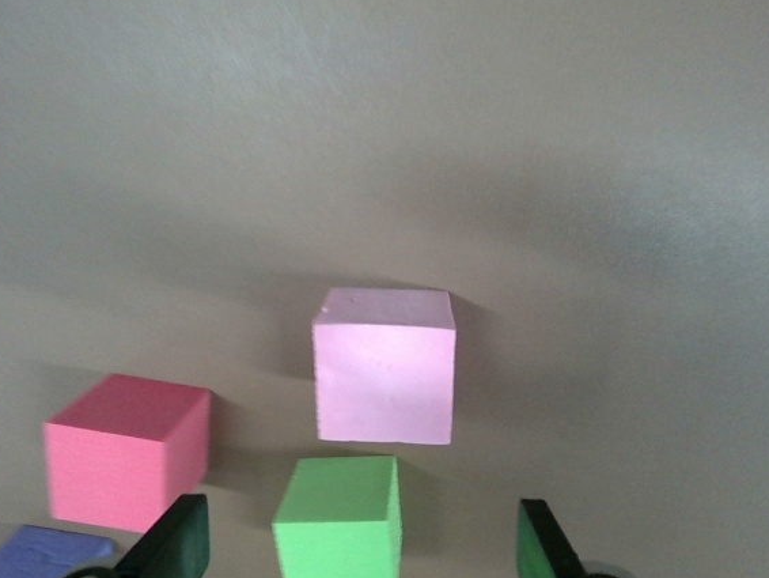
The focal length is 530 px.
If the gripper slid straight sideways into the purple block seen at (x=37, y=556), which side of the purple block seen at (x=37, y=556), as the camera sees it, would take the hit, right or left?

right

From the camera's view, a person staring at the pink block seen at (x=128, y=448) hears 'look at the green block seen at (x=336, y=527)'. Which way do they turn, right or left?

right

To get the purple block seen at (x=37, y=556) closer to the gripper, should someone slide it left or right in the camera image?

right

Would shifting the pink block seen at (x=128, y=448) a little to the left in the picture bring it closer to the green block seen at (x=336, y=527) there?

no

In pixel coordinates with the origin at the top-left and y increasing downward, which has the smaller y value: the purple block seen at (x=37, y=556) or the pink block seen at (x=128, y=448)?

the pink block

